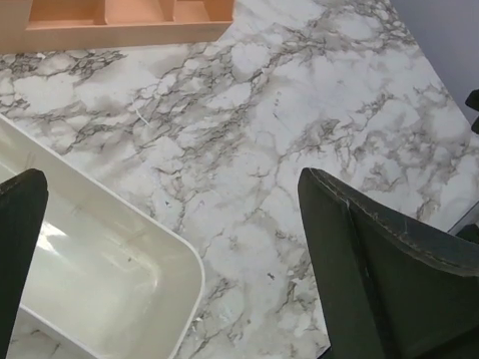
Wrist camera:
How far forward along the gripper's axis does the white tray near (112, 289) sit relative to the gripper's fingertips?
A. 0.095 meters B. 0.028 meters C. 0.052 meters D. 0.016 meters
C. 0.052 meters
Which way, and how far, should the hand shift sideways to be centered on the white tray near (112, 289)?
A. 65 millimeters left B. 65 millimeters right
A. 65 millimeters left
